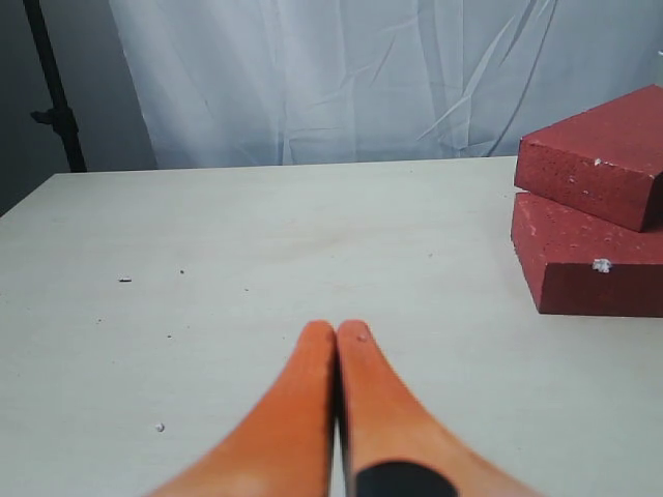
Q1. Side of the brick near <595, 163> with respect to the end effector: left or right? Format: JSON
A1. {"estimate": "right"}

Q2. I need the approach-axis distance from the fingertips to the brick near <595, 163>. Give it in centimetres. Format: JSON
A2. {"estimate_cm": 31.7}

